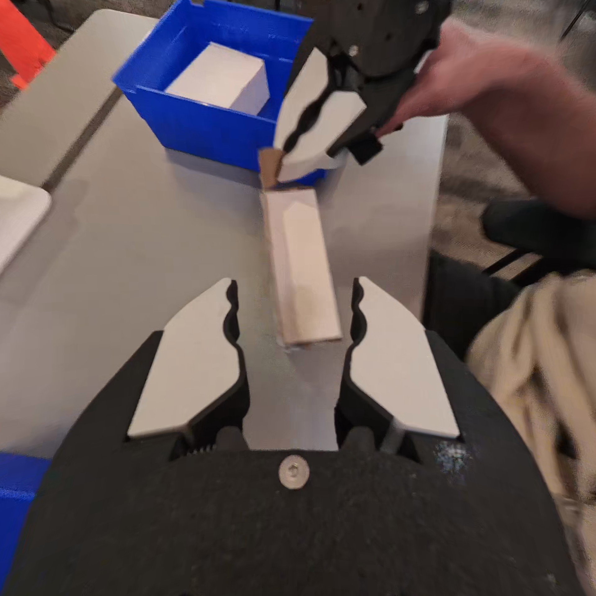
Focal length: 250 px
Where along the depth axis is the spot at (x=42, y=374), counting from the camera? Around 12.0 in
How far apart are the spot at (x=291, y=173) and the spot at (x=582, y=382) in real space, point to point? Around 15.7 in
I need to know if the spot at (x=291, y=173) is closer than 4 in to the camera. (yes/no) No
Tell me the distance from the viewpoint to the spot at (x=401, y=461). Around 2.0 in
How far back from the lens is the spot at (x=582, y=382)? Around 11.3 in
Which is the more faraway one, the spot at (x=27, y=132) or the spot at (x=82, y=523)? The spot at (x=27, y=132)
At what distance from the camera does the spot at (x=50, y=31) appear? Around 61.9 in
